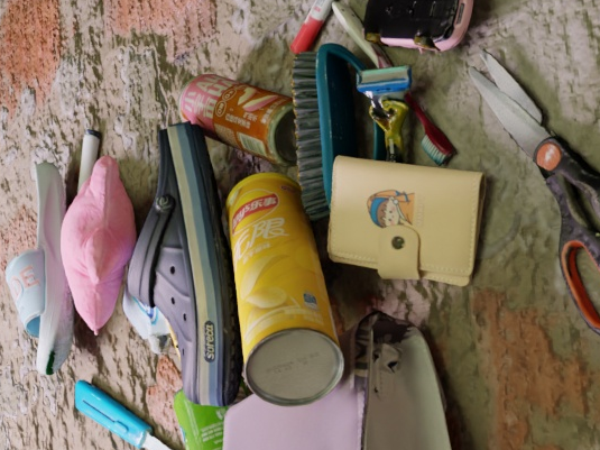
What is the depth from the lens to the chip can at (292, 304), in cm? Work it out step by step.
Edge pixels: (272, 172), (298, 405)
Actual span across the line of sight ~ 17.9 cm
Apparent span = sqrt((298 - 272)**2 + (405 - 172)**2) = 234 px
Focal length ~ 1030 px
Distance = focal length * actual span / apparent span = 1030 * 17.9 / 234 = 78.8 cm
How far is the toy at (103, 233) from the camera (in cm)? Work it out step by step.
Edge pixels: (117, 162), (76, 310)
Actual span across the line of sight ~ 16.0 cm
Apparent span = sqrt((117 - 76)**2 + (310 - 162)**2) = 154 px
Distance = focal length * actual span / apparent span = 1030 * 16.0 / 154 = 107.0 cm
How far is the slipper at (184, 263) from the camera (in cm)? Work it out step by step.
Edge pixels: (161, 128), (200, 404)
Actual span across the line of sight ~ 23.6 cm
Apparent span = sqrt((200 - 161)**2 + (404 - 128)**2) = 279 px
Distance = focal length * actual span / apparent span = 1030 * 23.6 / 279 = 87.1 cm
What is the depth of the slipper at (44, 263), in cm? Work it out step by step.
Edge pixels: (38, 162), (51, 374)
Actual span across the line of sight ~ 24.0 cm
Apparent span = sqrt((51 - 38)**2 + (374 - 162)**2) = 212 px
Distance = focal length * actual span / apparent span = 1030 * 24.0 / 212 = 116.6 cm
